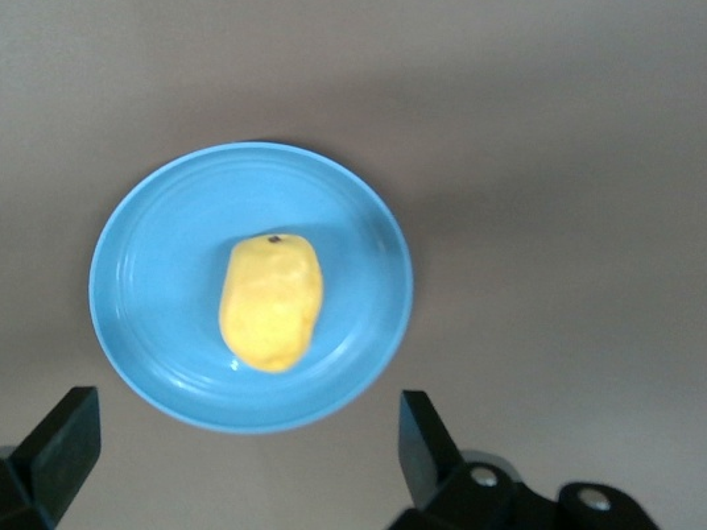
How much does the wrist need to advance for the fingertips to be even with the potato at <273, 302>? Answer in a sentence. -> The fingertips would draw level with the potato at <273, 302> after a forward move of 125 millimetres.
how far from the plate at <147, 280> are the gripper tips right now
Answer in a sentence. -> Measured at the fingertips, my distance to the plate at <147, 280> is 178 millimetres.
Which way is the potato at <273, 302> from the fingertips, left or right, and how far? Answer in a sentence. -> The left-right offset of the potato at <273, 302> with respect to the end effector is 4 millimetres right.
